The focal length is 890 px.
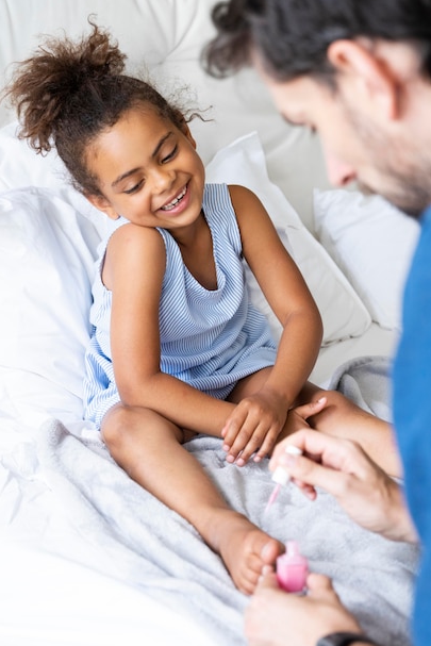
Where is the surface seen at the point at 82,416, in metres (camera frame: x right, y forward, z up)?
(-0.25, 1.70, -0.18)

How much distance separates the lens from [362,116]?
834 mm

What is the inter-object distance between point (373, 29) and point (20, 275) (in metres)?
1.09

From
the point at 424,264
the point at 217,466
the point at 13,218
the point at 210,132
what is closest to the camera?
the point at 424,264

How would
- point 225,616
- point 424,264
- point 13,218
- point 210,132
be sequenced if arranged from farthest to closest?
point 210,132, point 13,218, point 225,616, point 424,264

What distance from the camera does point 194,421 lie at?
1512mm

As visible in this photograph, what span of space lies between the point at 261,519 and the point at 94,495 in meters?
0.25

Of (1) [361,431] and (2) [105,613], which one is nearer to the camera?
(2) [105,613]

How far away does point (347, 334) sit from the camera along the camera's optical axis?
2021 millimetres

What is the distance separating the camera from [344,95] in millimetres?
843

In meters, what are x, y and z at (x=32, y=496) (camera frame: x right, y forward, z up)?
(-0.29, 1.42, -0.28)

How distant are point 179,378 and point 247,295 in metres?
0.27

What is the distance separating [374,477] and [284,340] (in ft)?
2.07

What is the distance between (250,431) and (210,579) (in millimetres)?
336

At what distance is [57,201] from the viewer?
6.15 feet

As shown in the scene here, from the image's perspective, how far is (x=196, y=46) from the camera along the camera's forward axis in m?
2.25

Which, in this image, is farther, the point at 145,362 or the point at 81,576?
the point at 145,362

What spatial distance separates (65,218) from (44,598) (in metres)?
0.88

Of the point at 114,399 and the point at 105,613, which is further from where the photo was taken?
the point at 114,399

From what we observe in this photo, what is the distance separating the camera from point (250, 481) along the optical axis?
140 centimetres

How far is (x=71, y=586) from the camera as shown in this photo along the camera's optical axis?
121 centimetres

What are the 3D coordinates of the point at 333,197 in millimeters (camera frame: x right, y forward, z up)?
(304, 2296, 323)

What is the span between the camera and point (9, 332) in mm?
1711
